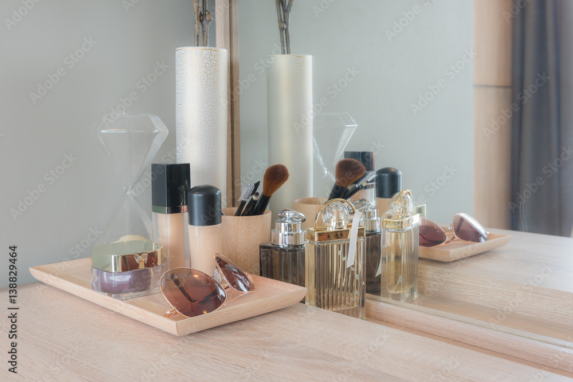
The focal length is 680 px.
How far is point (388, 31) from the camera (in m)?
0.774
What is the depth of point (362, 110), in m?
0.813
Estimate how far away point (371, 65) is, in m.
0.798
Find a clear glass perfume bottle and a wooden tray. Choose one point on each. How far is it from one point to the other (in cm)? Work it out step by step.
Clear glass perfume bottle: pixel (336, 261), depth ≈ 68.5 cm
Wooden tray: pixel (158, 305), depth ≈ 65.3 cm
Offset across the image ≈ 17.7 cm
Depth offset = 68.5 − 65.3 = 3.2 cm
Distance = √(offset across the image² + depth offset²) = √(17.7² + 3.2²) = 18.0 cm
